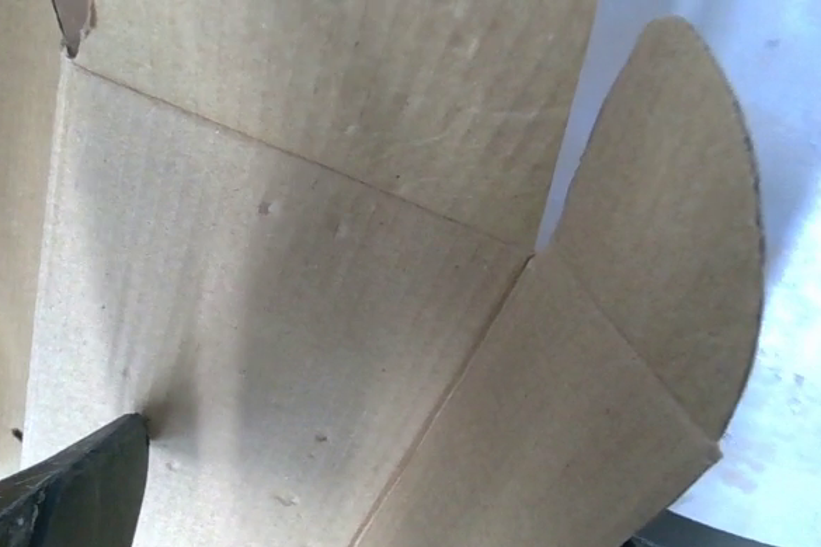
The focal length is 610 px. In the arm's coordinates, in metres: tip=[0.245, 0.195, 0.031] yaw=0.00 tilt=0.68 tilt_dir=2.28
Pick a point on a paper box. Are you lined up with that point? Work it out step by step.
Paper box: at (211, 211)
Spot straight below the gripper: (305, 424)
Offset right in the image ≈ -0.018 m
Offset up in the image ≈ 0.052 m
Image right, in the arm's axes = (cos(yaw), sin(yaw)) = (cos(0.00), sin(0.00)) = (1.000, 0.000)
Image up, in the arm's axes = (-sin(yaw), cos(yaw)) = (0.000, 1.000)
Move = offset right × image right + offset up × image up = -0.018 × (1.000, 0.000) + 0.052 × (0.000, 1.000) = (-0.018, 0.052) m
Target = tip + move = (0.245, 0.195) + (-0.018, 0.052) = (0.227, 0.247) m
Length of the move = √((-0.018)² + 0.052²) = 0.055 m
Lined up (within 0.02 m)? 0.055 ≥ 0.02, so no
